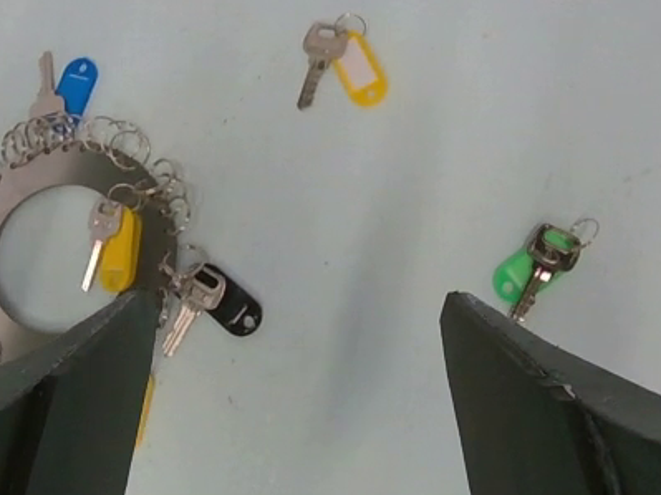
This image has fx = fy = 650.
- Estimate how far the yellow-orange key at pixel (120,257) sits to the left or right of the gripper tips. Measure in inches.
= left by 4.0
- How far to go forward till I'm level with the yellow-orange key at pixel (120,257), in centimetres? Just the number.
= 13.7
